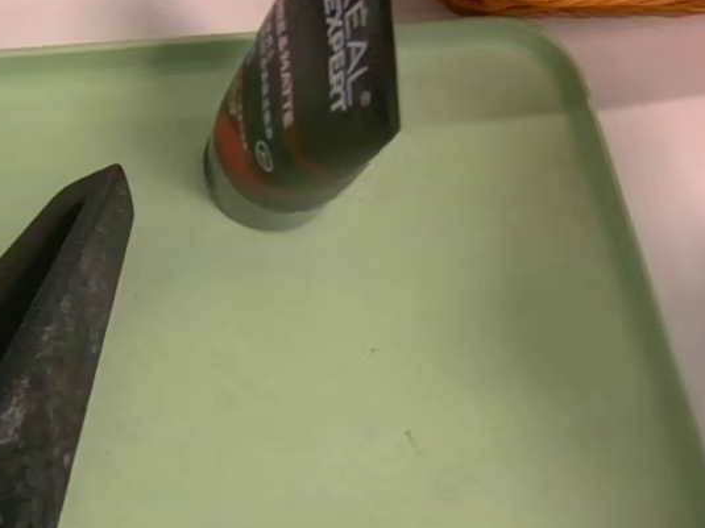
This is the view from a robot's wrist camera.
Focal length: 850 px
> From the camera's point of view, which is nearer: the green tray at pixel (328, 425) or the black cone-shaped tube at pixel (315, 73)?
the black cone-shaped tube
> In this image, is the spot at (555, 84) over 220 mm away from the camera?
yep
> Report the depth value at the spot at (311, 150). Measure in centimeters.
21.9 cm
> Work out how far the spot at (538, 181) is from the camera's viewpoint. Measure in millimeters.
342 mm
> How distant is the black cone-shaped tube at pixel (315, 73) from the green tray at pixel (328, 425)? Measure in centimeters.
13.1 cm
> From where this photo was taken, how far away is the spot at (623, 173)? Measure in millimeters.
359 mm
